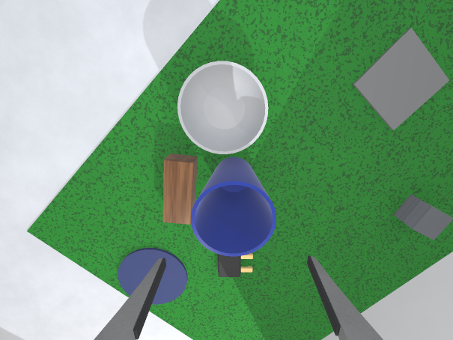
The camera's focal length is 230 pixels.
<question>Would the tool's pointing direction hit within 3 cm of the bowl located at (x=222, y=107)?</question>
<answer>no</answer>
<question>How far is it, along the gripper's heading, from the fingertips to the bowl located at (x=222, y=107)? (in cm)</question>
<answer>16.5 cm</answer>
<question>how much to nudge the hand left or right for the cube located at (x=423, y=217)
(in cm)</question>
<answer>right by 22.1 cm</answer>
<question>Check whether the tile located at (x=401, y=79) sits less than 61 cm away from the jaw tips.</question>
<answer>yes</answer>
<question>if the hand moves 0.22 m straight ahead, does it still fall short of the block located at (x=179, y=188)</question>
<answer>no</answer>
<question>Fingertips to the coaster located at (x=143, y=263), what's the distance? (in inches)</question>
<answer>9.9 in</answer>
